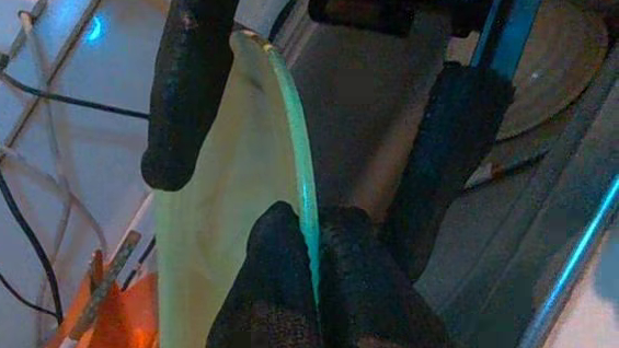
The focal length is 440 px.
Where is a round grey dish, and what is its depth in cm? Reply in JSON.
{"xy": [549, 71], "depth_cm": 37.8}
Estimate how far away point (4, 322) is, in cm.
49.8
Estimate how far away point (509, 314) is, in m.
0.133
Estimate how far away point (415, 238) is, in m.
0.117
